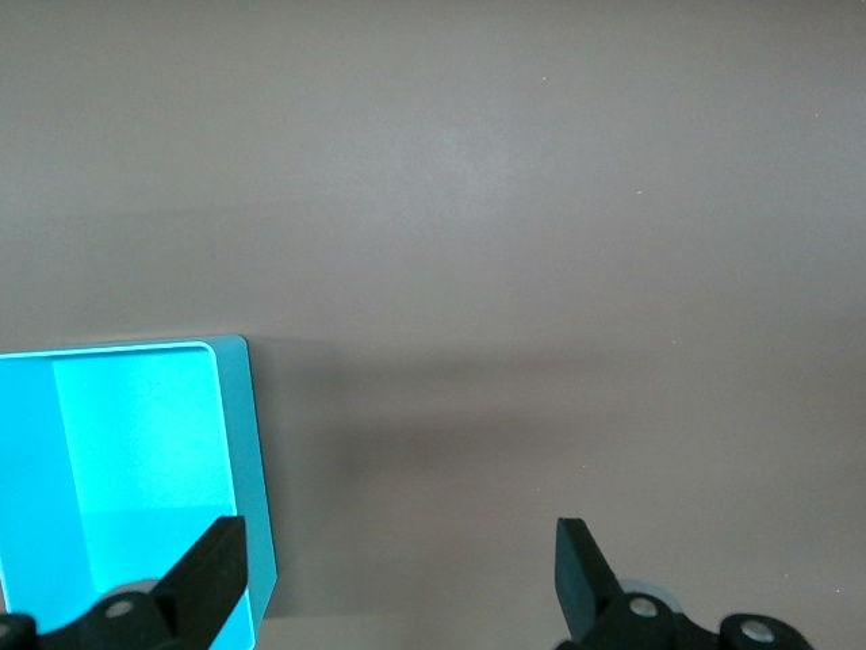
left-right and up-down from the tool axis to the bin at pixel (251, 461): 18.9cm to the left and 11.1cm down
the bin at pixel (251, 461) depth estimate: 55.9cm
